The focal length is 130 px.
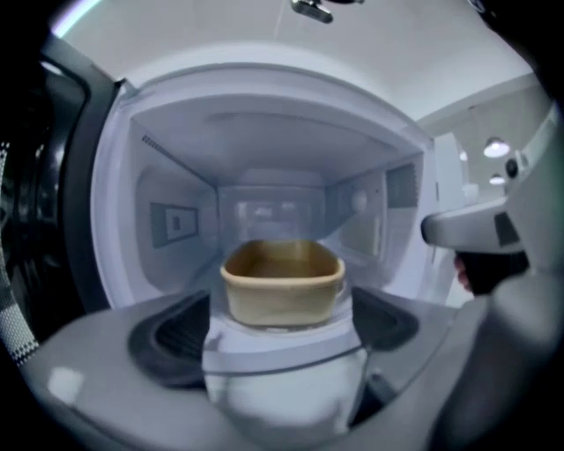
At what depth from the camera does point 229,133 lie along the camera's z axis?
3.98 inches

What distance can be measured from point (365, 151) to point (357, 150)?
0.012 metres

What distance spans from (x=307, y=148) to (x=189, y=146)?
127 mm

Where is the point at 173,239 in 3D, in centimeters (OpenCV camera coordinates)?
(-15.5, 1.9, 15.8)

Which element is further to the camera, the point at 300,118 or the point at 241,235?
the point at 241,235

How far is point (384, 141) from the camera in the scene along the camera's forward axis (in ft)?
0.325

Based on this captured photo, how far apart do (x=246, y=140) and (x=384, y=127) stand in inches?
4.98

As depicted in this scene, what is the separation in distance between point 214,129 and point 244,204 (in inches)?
9.08

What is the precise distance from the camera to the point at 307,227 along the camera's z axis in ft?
1.173

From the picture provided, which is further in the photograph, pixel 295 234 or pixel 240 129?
pixel 295 234

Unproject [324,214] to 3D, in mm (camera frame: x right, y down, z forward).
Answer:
(118, -32, 358)

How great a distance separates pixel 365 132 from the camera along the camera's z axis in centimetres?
9.3

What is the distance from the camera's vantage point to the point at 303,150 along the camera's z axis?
142mm

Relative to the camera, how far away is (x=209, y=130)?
9.1 cm

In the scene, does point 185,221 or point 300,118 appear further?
point 185,221

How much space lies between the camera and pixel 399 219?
14.2 centimetres

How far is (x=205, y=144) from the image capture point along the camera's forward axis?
0.368 feet
